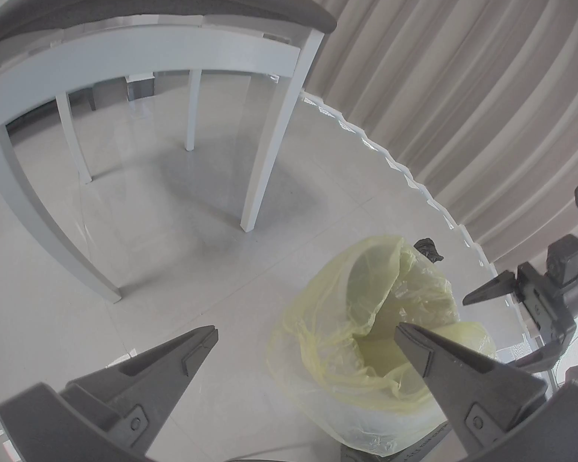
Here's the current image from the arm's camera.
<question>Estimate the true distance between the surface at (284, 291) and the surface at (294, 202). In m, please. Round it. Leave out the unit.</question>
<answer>0.29</answer>
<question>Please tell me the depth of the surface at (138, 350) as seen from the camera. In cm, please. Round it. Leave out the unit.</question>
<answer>27</answer>
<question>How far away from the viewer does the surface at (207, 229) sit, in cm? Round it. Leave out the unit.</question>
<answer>46</answer>
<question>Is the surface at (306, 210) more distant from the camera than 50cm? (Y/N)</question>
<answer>Y</answer>
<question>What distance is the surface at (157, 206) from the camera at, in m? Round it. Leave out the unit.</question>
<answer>0.45</answer>
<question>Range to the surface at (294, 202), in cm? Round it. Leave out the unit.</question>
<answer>61</answer>
